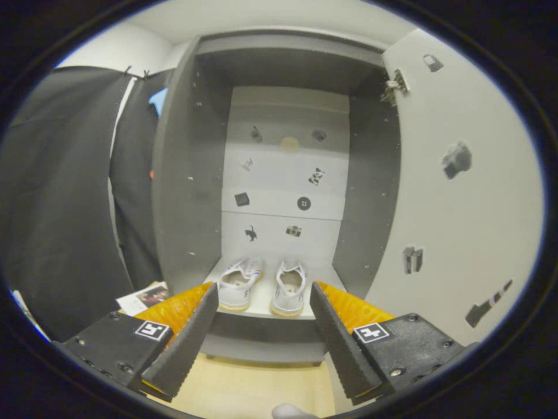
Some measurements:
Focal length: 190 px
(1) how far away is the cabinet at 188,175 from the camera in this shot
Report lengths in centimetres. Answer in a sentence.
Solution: The depth at the cabinet at 188,175 is 30.0 centimeters.
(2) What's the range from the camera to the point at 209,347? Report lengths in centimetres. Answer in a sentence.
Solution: The camera is separated from the point at 209,347 by 33.8 centimeters.
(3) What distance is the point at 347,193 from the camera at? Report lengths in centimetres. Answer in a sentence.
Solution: From where the picture was taken, the point at 347,193 is about 50.3 centimeters away.
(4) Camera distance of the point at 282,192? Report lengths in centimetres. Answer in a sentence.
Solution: The distance between the lens and the point at 282,192 is 51.7 centimeters.
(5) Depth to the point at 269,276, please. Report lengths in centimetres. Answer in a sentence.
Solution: Looking through the camera, the point at 269,276 is about 47.7 centimeters away.
